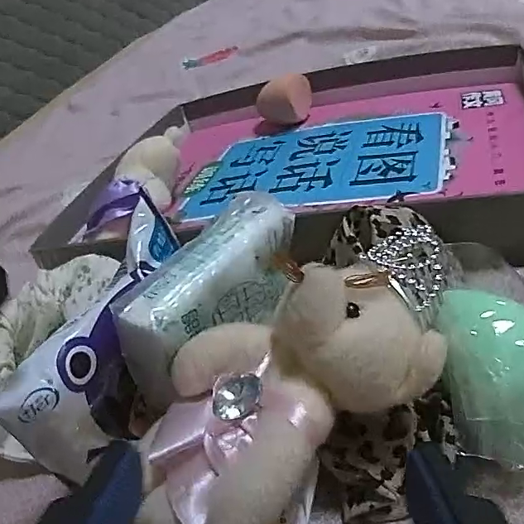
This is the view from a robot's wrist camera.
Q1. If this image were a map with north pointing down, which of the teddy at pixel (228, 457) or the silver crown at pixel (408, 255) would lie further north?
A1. the teddy

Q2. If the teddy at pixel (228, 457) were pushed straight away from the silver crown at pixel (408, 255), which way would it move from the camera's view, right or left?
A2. left

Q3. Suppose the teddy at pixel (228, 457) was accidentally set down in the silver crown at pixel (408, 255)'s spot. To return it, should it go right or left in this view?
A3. left

